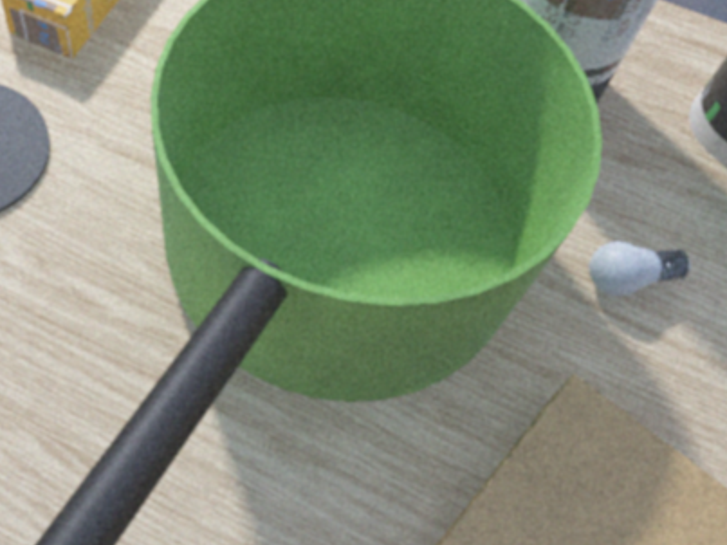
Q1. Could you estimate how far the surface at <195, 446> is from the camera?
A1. 17.5 in.

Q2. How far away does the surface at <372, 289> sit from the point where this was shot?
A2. 19.6 in.

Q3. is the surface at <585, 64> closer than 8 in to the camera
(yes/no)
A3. No.

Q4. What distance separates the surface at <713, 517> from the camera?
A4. 17.3 in.

